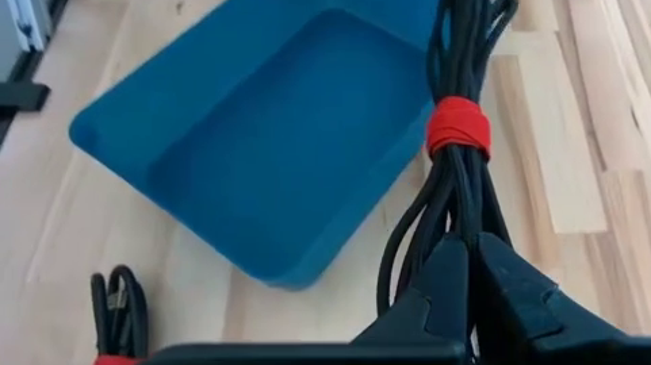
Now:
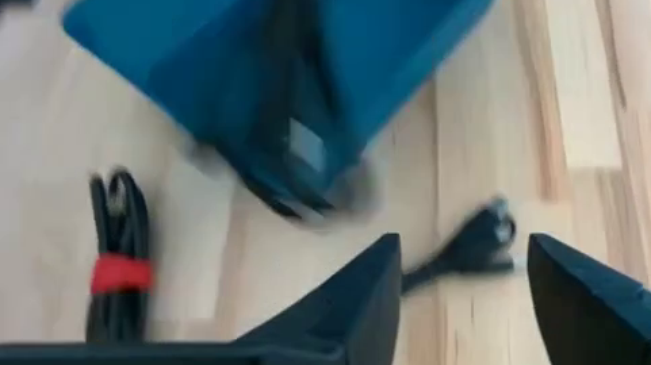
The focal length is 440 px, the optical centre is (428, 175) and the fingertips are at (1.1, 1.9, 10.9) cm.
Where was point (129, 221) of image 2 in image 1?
[128, 318]
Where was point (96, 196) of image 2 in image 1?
[97, 297]
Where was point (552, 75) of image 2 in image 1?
[533, 143]
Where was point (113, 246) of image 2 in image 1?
[112, 348]
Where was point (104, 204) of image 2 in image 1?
[105, 304]
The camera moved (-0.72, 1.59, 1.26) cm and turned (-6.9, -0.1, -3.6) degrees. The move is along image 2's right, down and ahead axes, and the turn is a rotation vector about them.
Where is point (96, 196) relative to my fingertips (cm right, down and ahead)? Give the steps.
In image 1: (97, 297)
Lens distortion: small
With the camera's turn undone = (97, 297) rotated by (6.9, 0.1, 3.6) degrees = (100, 221)
Disparity in y = 221 - 196 = 25 px
Pixels from centre = 221 - 175 = 46 px
Depth = (focal length * move down - pixels from centre * move ahead) / disparity = (440 * 1.59 - 46 * 1.26) / 25 = (699.6 - 57.96) / 25 = 641.64 / 25 = 25.7 cm
Right of the camera ~ -19.6 cm
Down from the camera ~ 1.3 cm
From the fingertips = (right, down, depth) - fingertips = (-19.6, 1.3, 25.7) - (1.1, 1.9, 10.9) = (-20.7, -0.6, 14.8) cm
If I closed now, would that point be between the fingertips? no
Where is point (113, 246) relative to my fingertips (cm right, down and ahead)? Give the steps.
In image 1: (112, 348)
Lens distortion: small, but the point shifts too little to triangulate reliably
Estimated depth ~ 25.4 cm
Right of the camera ~ -18.5 cm
Down from the camera ~ 4.2 cm
From the fingertips = (right, down, depth) - fingertips = (-18.5, 4.2, 25.4) - (1.1, 1.9, 10.9) = (-19.6, 2.3, 14.5) cm
If I closed now, would that point be between the fingertips? no
